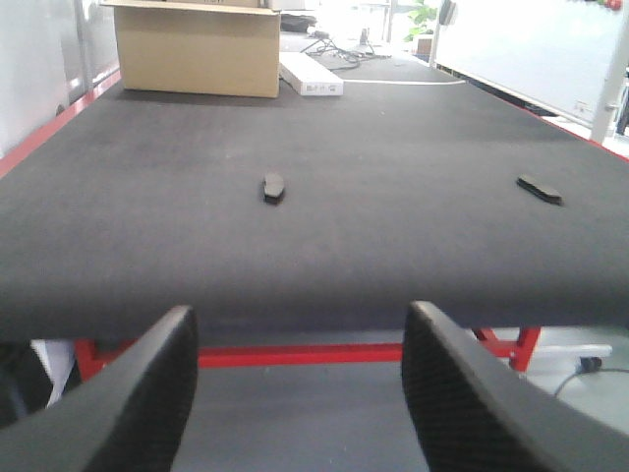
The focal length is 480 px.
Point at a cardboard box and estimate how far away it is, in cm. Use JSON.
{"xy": [195, 48], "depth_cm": 139.1}
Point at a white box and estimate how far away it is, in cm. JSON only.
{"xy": [307, 76], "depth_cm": 157.4}
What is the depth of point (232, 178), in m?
0.870
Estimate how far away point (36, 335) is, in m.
0.570
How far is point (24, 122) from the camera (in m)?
1.054
